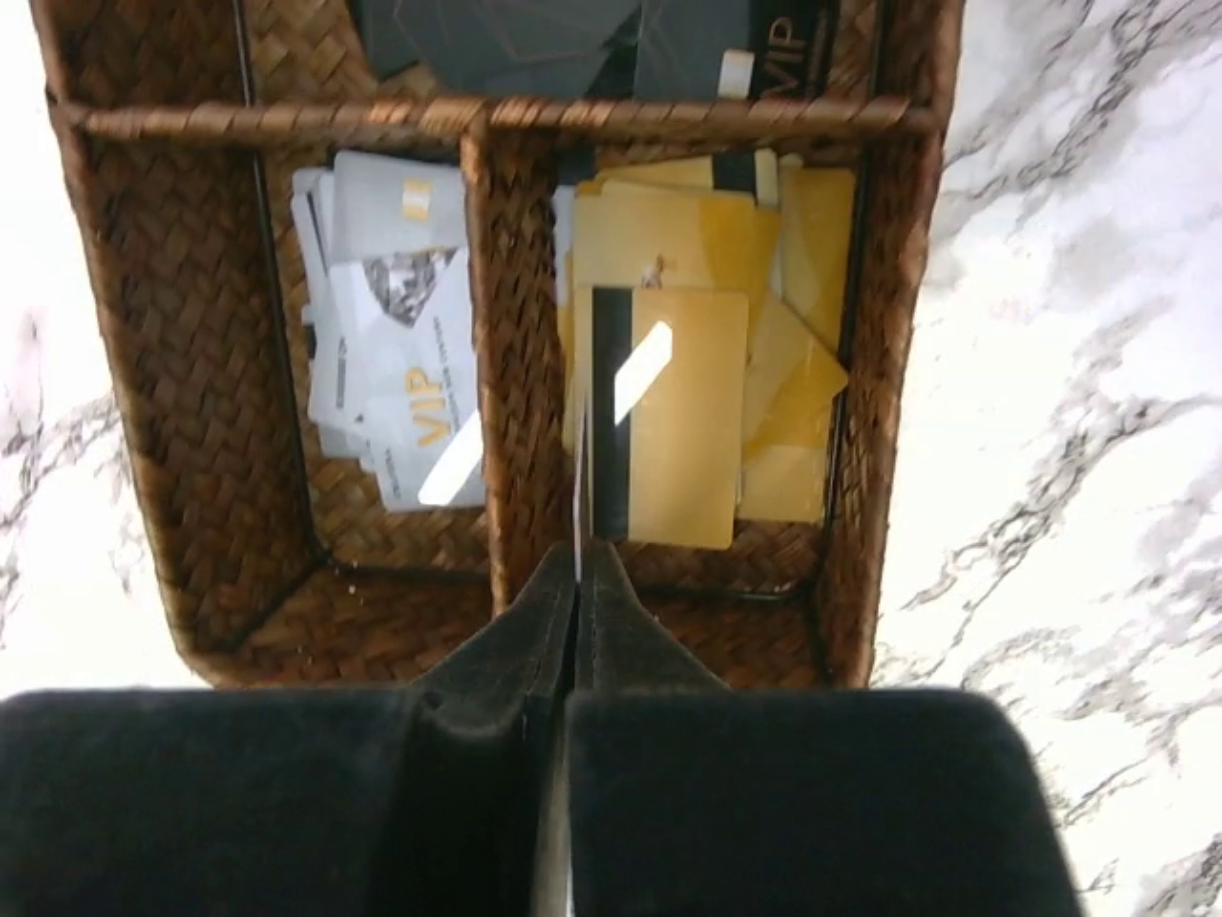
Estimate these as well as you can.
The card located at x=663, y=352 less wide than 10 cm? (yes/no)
yes
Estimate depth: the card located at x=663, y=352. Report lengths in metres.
0.232 m
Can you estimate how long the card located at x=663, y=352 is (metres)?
0.084 m
